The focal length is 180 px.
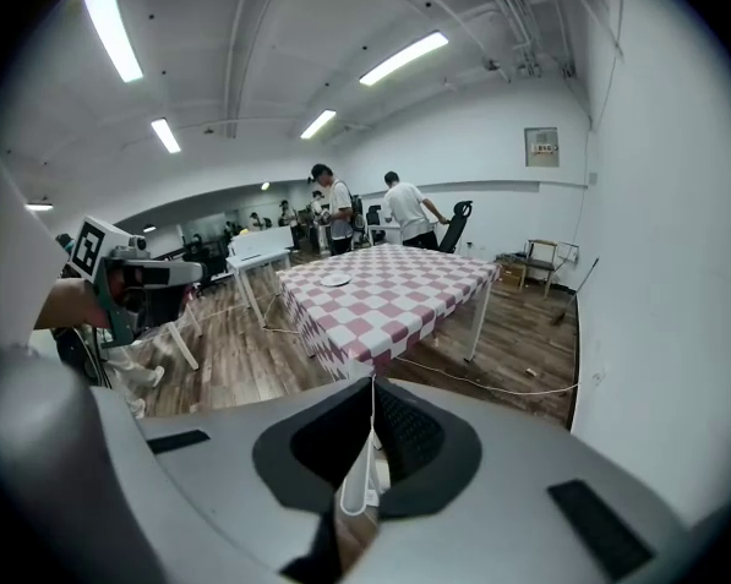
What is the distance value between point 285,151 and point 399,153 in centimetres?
280.9

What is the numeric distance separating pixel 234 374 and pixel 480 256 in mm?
3577

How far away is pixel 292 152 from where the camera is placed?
3.803 meters

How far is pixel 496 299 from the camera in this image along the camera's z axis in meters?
1.907

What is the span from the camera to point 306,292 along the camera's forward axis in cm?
83.2

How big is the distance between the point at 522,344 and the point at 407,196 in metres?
1.817

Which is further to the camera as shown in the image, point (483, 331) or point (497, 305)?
point (497, 305)

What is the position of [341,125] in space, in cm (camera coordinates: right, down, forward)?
(-59.8, -375.2, 332.2)

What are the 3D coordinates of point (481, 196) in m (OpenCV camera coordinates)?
(1.787, -1.483, 2.364)

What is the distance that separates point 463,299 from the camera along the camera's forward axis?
2.318 ft

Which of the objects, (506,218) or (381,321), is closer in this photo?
(381,321)

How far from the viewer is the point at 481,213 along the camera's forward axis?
247.1 cm

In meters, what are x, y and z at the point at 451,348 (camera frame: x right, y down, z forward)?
(0.686, 0.458, 1.371)

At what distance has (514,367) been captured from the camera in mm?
1058

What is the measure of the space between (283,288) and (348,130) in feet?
13.963

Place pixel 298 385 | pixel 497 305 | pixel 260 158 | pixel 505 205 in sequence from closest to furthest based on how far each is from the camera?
1. pixel 298 385
2. pixel 497 305
3. pixel 505 205
4. pixel 260 158

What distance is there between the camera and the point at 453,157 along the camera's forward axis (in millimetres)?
2385

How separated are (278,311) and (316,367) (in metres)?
1.200

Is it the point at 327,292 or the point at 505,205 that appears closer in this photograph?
the point at 327,292

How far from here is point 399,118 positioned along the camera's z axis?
2732 millimetres

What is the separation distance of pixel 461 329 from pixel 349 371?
141.5cm

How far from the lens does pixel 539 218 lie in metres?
1.820

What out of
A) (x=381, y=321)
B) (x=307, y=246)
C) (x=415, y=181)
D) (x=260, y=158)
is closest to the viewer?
(x=381, y=321)
